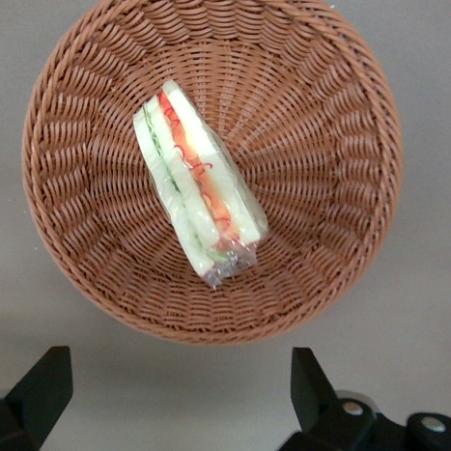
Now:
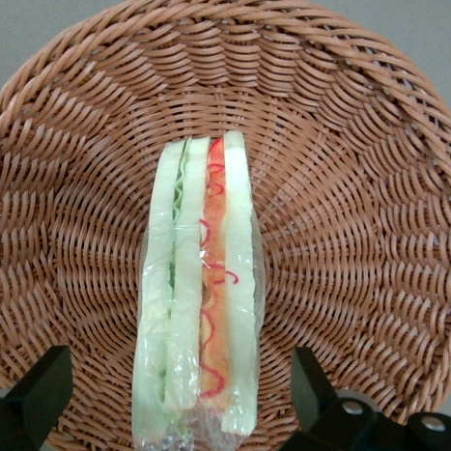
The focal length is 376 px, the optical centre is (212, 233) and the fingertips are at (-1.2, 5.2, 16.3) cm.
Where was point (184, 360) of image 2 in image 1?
[203, 221]
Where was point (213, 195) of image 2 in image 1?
[175, 127]
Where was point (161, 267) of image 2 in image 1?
[167, 184]
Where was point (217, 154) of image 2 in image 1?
[165, 101]
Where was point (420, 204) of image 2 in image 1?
[344, 91]
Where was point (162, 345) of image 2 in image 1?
[188, 221]
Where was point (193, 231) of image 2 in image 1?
[173, 154]
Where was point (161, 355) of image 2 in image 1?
[191, 227]
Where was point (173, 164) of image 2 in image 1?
[143, 125]
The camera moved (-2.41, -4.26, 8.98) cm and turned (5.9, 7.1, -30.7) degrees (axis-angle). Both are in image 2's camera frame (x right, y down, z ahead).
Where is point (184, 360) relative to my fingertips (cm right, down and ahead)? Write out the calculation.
In image 1: (203, 221)
Lens distortion: small
Without the rotation = (203, 221) rotated by (-5.9, -7.1, 30.7) degrees = (155, 243)
Shift in y = 243 - 360 = -117 px
Pixels from centre = 243 - 233 = 10 px
Depth = (focal length × move down - pixels from centre × move ahead) / shift = (376 × (-4.26) - 10 × 8.98) / (-117) = (-1601.76 - 89.8) / (-117) = -1691.56 / (-117) = 14.5 cm
Right of the camera = (x - centre x) × depth / focal length = (184 - 212) × 14.5 / 376 = -1.1 cm
Down from the camera = (y - centre y) × depth / focal length = (360 - 233) × 14.5 / 376 = 4.9 cm
Offset = (right, down, depth) - fingertips = (-1.1, 4.9, 14.5) - (-1.2, 5.2, 16.3) = (0.1, -0.3, -1.8) cm
Between the fingers? yes
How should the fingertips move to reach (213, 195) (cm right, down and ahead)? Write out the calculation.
In image 1: (175, 127)
Lens distortion: small
Without the rotation = (175, 127) rotated by (-5.9, -7.1, 30.7) degrees = (180, 149)
Shift in y = 149 - 195 = -46 px
Pixels from centre = 149 - 233 = -84 px
Depth = (focal length × move down - pixels from centre × move ahead) / shift = (376 × (-4.26) - (-84) × 8.98) / (-46) = (-1601.76 - (-754.32)) / (-46) = -847.44 / (-46) = 18.4 cm
Right of the camera = (x - centre x) × depth / focal length = (213 - 212) × 18.4 / 376 = 0.0 cm
Down from the camera = (y - centre y) × depth / focal length = (195 - 233) × 18.4 / 376 = -1.9 cm
Offset = (right, down, depth) - fingertips = (0.0, -1.9, 18.4) - (-1.2, 5.2, 16.3) = (1.2, -7.1, 2.1) cm
Between the fingers? no
